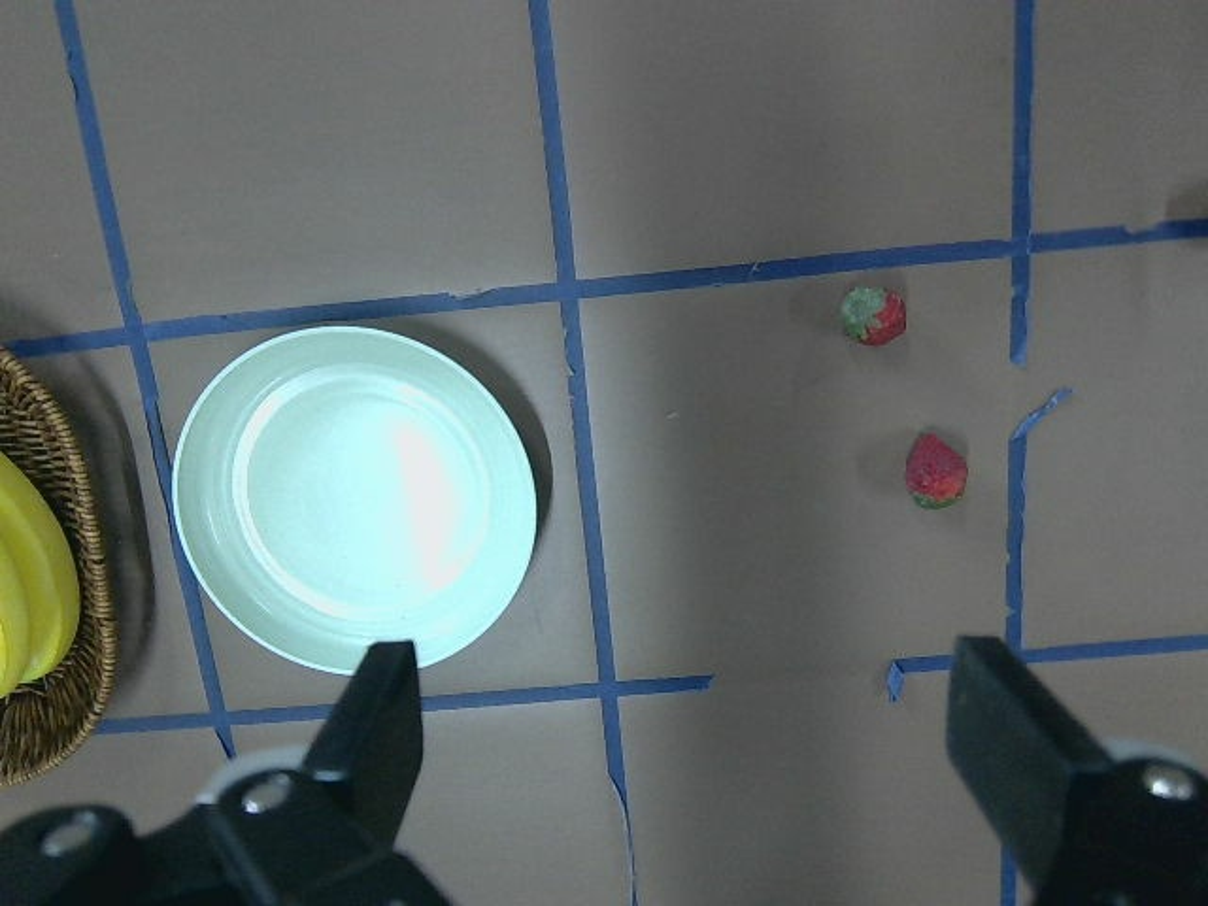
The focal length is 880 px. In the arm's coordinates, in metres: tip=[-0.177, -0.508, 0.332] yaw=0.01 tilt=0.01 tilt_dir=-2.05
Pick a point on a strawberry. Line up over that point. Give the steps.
Strawberry: pixel (937, 472)
Where the gripper would land: (655, 392)
Gap right in the picture ≈ 0.147 m
Gap up in the picture ≈ -0.041 m
Picture right, in the arm's axes = (cos(yaw), sin(yaw)) = (cos(0.01), sin(0.01)) = (1.000, 0.010)
Picture up, in the arm's axes = (-sin(yaw), cos(yaw)) = (-0.010, 1.000)
Move = gap right * picture right + gap up * picture up = 0.147 * (1.000, 0.010) + (-0.041) * (-0.010, 1.000) = (0.147, -0.040) m
Target = tip + move = (-0.177, -0.508) + (0.147, -0.040) = (-0.030, -0.548) m
Length of the move = sqrt(0.147^2 + (-0.040)^2) = 0.152 m
Lined up already (within 0.02 m)? 0.152 >= 0.02, so no
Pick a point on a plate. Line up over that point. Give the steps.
Plate: pixel (353, 499)
Where the gripper would land: (655, 392)
Gap right in the picture ≈ -0.169 m
Gap up in the picture ≈ -0.056 m
Picture right, in the arm's axes = (cos(yaw), sin(yaw)) = (cos(0.01), sin(0.01)) = (1.000, 0.010)
Picture up, in the arm's axes = (-sin(yaw), cos(yaw)) = (-0.010, 1.000)
Move = gap right * picture right + gap up * picture up = -0.169 * (1.000, 0.010) + (-0.056) * (-0.010, 1.000) = (-0.168, -0.058) m
Target = tip + move = (-0.177, -0.508) + (-0.168, -0.058) = (-0.345, -0.566) m
Length of the move = sqrt((-0.168)^2 + (-0.058)^2) = 0.178 m
Lined up already (within 0.02 m)? 0.178 >= 0.02, so no
